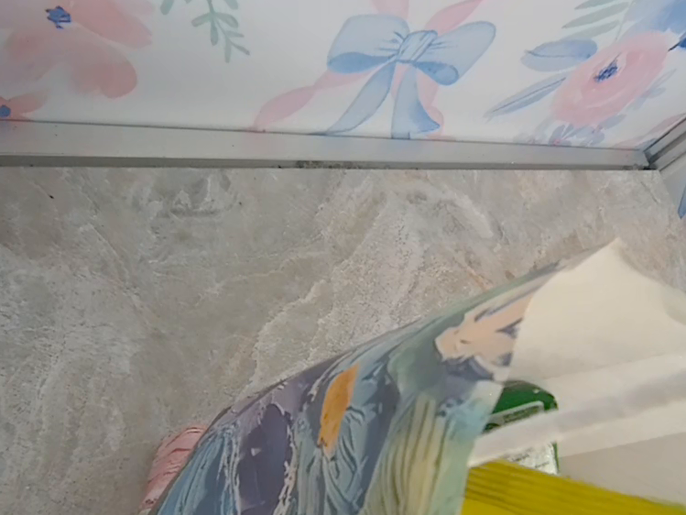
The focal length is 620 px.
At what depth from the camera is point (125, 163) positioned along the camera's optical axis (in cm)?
41.7

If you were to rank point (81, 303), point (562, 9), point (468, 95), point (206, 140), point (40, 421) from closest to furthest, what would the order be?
point (40, 421) < point (81, 303) < point (206, 140) < point (562, 9) < point (468, 95)

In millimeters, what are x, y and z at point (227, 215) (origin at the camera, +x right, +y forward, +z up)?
(-74, 427, 21)

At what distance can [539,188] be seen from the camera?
63.7 centimetres

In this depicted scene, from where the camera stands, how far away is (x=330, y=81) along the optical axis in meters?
0.486

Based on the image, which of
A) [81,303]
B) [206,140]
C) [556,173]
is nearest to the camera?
[81,303]

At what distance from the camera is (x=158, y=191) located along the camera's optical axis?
0.410 metres

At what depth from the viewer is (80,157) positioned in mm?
404

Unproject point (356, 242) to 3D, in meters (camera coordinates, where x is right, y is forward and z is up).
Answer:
(0.013, 0.475, 0.007)

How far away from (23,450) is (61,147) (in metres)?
0.176

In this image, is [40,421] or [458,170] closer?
[40,421]

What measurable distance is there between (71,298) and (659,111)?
2.281ft

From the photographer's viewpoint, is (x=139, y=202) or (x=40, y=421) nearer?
(x=40, y=421)

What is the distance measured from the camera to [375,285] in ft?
1.527

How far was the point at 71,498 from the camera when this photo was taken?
30.3cm

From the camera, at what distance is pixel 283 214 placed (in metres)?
0.452

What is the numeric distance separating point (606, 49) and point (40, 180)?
0.488 m

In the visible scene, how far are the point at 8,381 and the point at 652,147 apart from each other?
0.806 m

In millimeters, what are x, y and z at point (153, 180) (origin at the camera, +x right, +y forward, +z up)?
(-115, 413, 40)

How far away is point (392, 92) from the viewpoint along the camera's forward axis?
1.719ft

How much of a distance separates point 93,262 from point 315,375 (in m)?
0.269

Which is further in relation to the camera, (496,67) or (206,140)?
(496,67)

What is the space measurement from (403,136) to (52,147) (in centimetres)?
29.7
